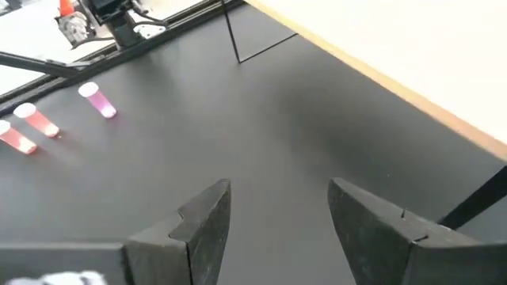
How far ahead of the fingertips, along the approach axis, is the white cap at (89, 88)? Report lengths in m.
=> ~0.33 m
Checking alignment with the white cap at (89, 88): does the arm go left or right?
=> Left
